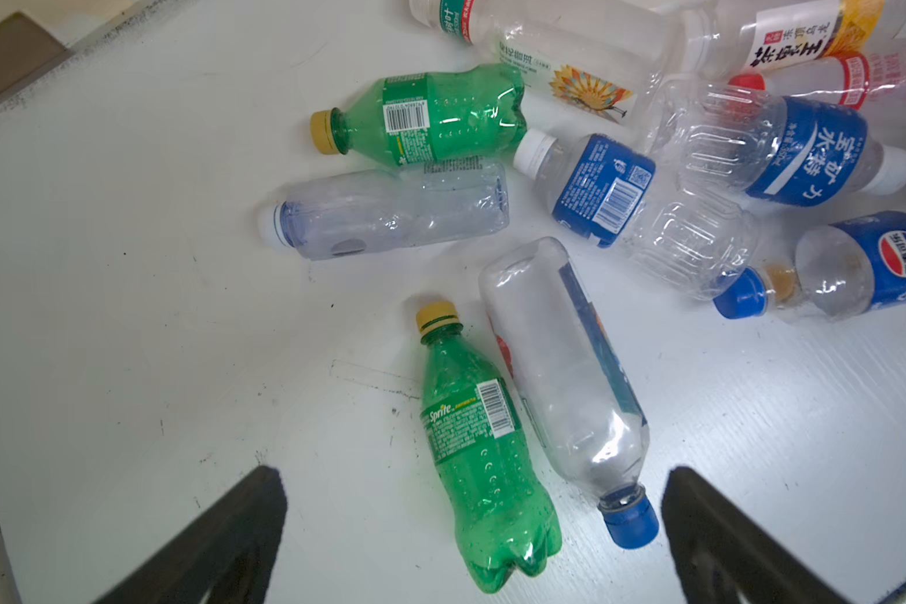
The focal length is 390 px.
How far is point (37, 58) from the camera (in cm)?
38.1
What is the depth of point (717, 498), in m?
0.080
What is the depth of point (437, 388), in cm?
24.7
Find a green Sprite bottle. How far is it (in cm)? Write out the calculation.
Location: (461, 403)
Opposite edges: (432, 459), (521, 424)
Size in pixels = √((521 − 432)² + (459 − 424)²) = 96 px
Real size ≈ 5.8 cm
Distance = focal length × real size ÷ size in pixels = 390 × 5.8 ÷ 96 = 23.6 cm
